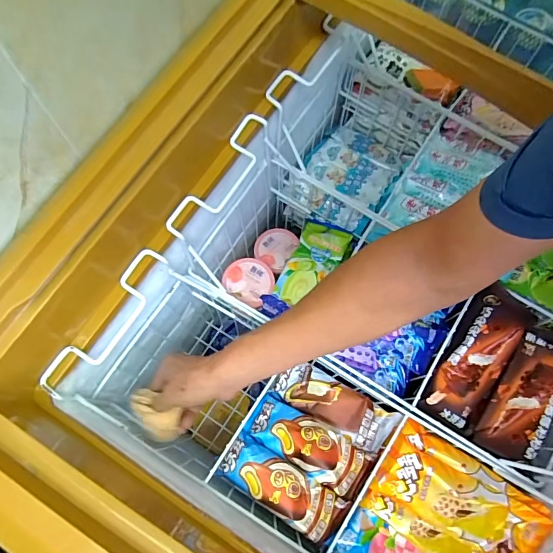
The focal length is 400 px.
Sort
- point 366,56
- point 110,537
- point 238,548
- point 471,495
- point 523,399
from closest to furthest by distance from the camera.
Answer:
1. point 110,537
2. point 238,548
3. point 471,495
4. point 523,399
5. point 366,56

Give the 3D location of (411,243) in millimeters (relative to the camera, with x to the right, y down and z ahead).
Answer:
(123, -27, 374)

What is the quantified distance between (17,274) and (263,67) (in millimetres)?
398

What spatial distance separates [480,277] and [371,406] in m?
0.27

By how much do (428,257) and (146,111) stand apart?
12.26 inches

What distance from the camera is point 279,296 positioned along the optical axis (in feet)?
2.09

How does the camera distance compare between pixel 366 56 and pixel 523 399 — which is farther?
pixel 366 56

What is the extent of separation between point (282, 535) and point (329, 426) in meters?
0.15

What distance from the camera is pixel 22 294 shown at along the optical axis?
0.37m

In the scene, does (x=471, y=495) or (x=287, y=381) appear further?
(x=287, y=381)

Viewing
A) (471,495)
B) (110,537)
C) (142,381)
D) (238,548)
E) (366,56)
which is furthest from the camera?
(366,56)

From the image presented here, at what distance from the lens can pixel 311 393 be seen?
1.804ft

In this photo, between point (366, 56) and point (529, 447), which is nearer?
point (529, 447)

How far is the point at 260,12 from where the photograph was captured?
0.49 metres

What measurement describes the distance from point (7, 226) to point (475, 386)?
569 mm

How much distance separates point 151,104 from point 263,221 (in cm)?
36.8

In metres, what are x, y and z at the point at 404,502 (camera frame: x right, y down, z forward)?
(0.160, 0.283, 0.469)

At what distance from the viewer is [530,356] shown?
539 mm

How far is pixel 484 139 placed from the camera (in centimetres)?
66.8

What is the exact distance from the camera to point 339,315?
1.356ft

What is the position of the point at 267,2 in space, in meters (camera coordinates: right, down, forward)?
(-0.010, -0.296, 0.491)

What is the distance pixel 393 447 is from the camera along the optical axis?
0.49 meters

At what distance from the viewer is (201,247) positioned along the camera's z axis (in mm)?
568
